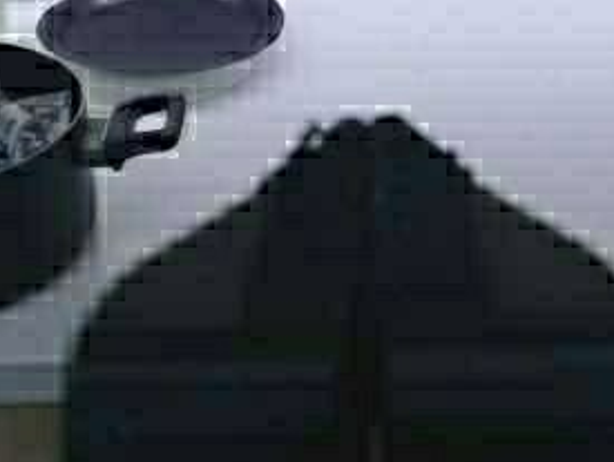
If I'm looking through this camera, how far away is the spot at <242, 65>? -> Maybe 116.2 centimeters.
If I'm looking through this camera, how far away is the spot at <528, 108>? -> Maybe 112.3 centimeters.
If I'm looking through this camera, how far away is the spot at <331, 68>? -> Maybe 119.0 centimeters.
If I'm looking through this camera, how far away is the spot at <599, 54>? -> Maybe 120.5 centimeters.
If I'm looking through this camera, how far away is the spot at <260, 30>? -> Maybe 122.2 centimeters.
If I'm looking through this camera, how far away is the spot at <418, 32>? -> Maybe 125.0 centimeters.
